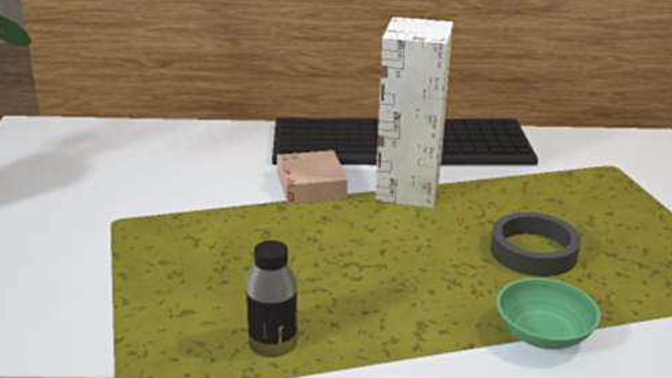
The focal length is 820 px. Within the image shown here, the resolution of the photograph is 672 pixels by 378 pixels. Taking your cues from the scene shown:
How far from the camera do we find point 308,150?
110.4 cm

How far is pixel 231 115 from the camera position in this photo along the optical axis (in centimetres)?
140.3

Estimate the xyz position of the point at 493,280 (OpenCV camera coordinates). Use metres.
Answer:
(0.168, 0.097, 0.875)

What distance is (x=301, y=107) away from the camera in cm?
139.5

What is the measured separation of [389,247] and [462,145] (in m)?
0.261

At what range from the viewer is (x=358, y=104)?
4.564 feet

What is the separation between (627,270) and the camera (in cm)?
89.4

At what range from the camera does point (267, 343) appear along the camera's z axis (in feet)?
2.470

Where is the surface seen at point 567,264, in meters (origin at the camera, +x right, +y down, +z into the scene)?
(0.249, 0.081, 0.884)

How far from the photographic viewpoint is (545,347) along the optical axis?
2.480 feet

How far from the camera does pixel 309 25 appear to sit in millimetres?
1326

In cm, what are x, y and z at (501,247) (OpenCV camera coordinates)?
(18.0, 6.4, 89.3)

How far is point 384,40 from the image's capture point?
0.918 metres
